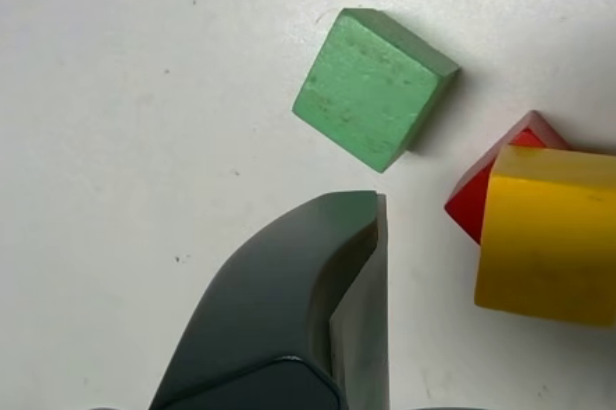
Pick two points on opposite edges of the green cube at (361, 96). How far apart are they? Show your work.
Real size ≈ 4.9 cm
Edges: (332, 139), (408, 30)
Size in the image = √((408 - 332)² + (139 - 30)²) = 133 px
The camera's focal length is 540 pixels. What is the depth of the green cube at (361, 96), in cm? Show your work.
Depth = focal length · real size / size in the image = 540 · 4.9 / 133 = 19.9 cm
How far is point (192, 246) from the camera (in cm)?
28.4
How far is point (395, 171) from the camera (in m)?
0.23
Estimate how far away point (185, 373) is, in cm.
7.6
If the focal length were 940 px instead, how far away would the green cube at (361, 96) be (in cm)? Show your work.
Depth = focal length · real size / size in the image = 940 · 4.9 / 133 = 34.6 cm
